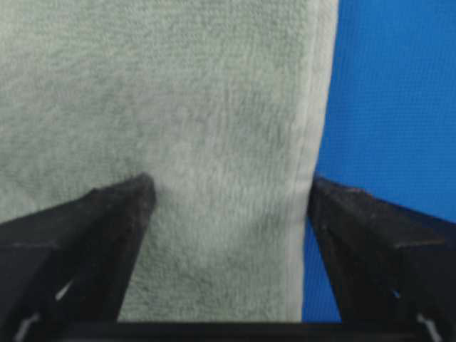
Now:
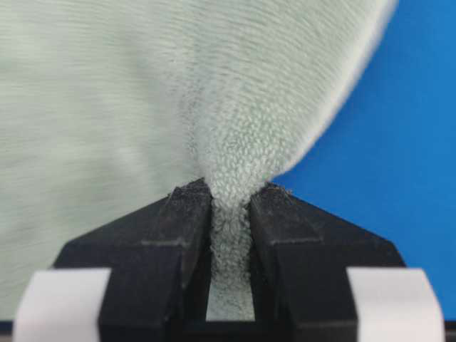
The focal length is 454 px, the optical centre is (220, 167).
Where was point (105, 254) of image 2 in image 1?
on the gripper
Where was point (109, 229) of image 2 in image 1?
on the gripper
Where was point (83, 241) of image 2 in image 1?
on the gripper
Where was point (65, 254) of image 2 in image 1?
on the gripper
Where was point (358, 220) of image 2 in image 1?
on the gripper
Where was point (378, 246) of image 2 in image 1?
on the gripper
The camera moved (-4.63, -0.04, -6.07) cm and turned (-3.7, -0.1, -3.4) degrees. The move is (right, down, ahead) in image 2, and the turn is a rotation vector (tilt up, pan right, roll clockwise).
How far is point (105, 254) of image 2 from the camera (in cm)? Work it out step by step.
Match in image 1: it moves with the camera, so can't triangulate
Estimated depth ≈ 9.3 cm
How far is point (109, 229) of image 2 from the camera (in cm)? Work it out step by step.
Match in image 1: it moves with the camera, so can't triangulate
Estimated depth ≈ 10.3 cm
